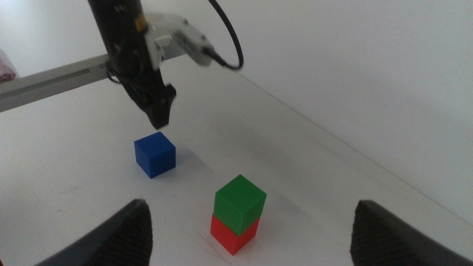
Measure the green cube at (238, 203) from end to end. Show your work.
Physical span ≈ 6.7 cm
Edge pixels: (223, 222), (254, 185)
Span in pixels = √((254 - 223)² + (222 - 185)²) = 48 px
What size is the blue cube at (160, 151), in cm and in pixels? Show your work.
Physical span ≈ 7.1 cm
Edge pixels: (138, 162), (173, 145)
Span in pixels = √((173 - 138)² + (162 - 145)²) = 39 px
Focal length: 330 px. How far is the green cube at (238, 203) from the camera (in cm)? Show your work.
Distance = focal length × physical span / span in pixels = 330 × 6.7 / 48 = 46.1 cm
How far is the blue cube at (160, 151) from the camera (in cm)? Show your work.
Distance = focal length × physical span / span in pixels = 330 × 7.1 / 39 = 60.1 cm
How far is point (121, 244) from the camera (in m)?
0.090
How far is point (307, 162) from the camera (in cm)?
65.9
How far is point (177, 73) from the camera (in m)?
0.834
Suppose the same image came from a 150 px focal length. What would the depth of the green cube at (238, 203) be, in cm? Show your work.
Distance = focal length × physical span / span in pixels = 150 × 6.7 / 48 = 20.9 cm
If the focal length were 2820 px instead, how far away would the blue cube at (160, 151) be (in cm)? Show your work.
Distance = focal length × physical span / span in pixels = 2820 × 7.1 / 39 = 513.4 cm
